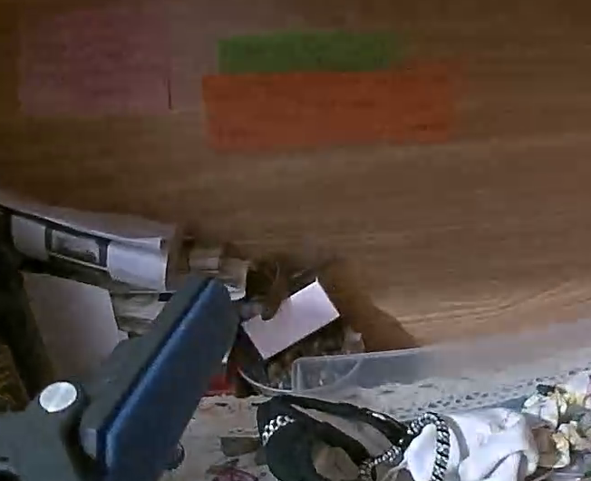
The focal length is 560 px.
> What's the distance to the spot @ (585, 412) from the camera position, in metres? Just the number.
0.318
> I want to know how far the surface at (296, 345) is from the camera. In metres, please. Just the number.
0.450
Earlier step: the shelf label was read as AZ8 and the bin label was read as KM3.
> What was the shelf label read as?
The shelf label was read as AZ8.
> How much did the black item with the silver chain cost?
The photo can't tell us what it cost.
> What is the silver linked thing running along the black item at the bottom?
Chain
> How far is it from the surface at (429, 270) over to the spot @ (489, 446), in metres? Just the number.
0.234
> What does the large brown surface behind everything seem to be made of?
Wood or wood-effect board
